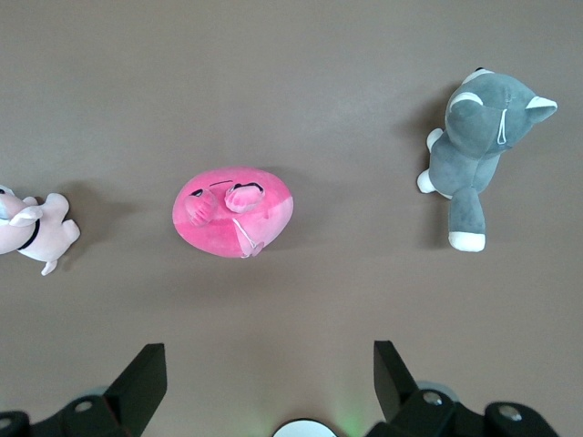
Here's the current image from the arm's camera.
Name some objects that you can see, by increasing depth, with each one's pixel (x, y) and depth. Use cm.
pink plush toy: [236, 211]; 46.3 cm
gray plush toy: [490, 112]; 46.4 cm
white plush toy: [41, 232]; 57.9 cm

